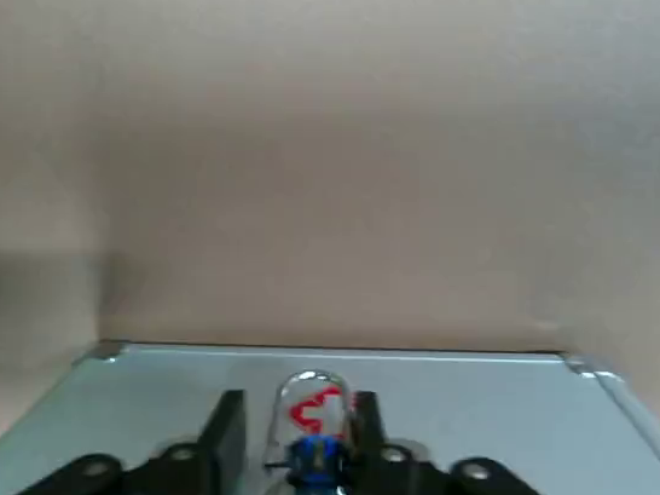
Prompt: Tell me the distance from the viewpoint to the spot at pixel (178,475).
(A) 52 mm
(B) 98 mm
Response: B

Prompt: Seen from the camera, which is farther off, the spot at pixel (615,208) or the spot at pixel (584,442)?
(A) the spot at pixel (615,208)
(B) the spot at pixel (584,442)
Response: A

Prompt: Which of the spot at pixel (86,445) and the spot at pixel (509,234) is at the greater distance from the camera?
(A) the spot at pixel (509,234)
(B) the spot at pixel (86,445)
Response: A

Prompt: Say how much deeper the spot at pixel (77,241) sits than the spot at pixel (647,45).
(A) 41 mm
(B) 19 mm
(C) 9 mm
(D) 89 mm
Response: A

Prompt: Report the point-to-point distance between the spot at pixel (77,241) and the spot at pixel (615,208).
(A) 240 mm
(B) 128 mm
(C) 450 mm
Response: A

